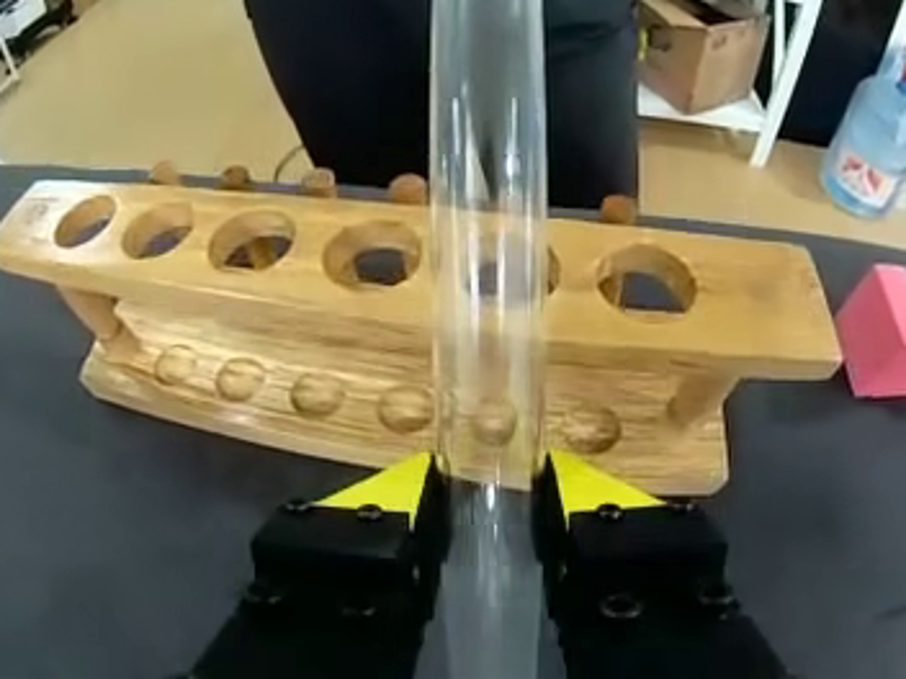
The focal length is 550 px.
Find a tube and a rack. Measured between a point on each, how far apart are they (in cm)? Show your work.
Tube: at (487, 137), depth ≈ 9.6 cm
Rack: at (739, 117), depth ≈ 139.7 cm
Difference in the image plane ≈ 75.5 cm
Depth difference = 139.7 − 9.6 = 130.1 cm
Total distance = √(difference in the image plane² + depth difference²) = √(75.5² + 130.1²) = 150.4 cm
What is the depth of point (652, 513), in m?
0.08
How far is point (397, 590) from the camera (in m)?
0.07
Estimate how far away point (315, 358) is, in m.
0.17
